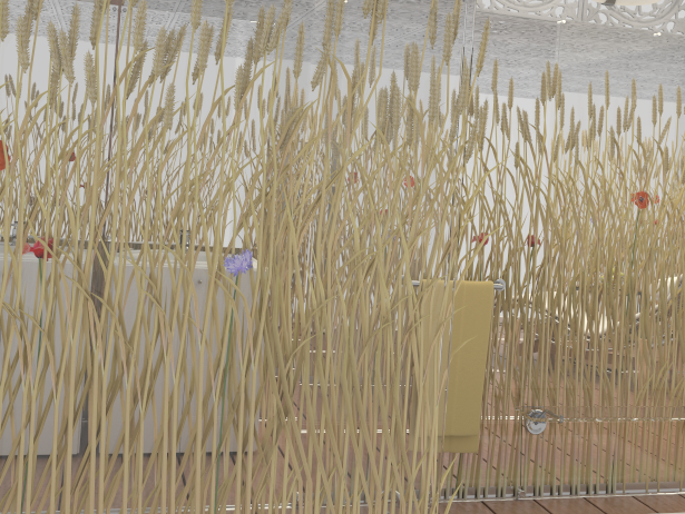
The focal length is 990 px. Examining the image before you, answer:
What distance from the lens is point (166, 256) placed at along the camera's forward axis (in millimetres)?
2250

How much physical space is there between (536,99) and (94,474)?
2243mm

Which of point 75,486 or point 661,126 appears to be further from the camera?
point 661,126

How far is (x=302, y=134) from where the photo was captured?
2291 millimetres

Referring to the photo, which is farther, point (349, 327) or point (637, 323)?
point (637, 323)

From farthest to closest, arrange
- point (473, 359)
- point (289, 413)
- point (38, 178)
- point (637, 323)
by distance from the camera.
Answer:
point (637, 323) → point (473, 359) → point (289, 413) → point (38, 178)

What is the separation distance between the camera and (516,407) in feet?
12.3

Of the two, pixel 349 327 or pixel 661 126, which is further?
pixel 661 126

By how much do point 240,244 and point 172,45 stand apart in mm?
471

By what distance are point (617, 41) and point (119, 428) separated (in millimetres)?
2524

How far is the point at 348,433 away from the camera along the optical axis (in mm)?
2388

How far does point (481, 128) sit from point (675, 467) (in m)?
2.24

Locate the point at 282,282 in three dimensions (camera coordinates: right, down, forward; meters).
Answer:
(-0.14, 0.06, 2.32)

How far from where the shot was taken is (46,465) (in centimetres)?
224

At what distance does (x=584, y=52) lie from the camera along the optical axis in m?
3.77

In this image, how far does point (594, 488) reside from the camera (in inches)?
156

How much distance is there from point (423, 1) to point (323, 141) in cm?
42

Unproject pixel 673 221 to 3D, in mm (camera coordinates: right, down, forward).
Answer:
(1348, -140, 3933)

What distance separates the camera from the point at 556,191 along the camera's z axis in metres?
3.80

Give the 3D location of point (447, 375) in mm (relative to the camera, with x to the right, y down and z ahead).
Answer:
(257, 290, 2430)

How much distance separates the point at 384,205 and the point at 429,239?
5.5 inches

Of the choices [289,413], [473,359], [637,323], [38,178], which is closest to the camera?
[38,178]

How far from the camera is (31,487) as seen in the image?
2.24m
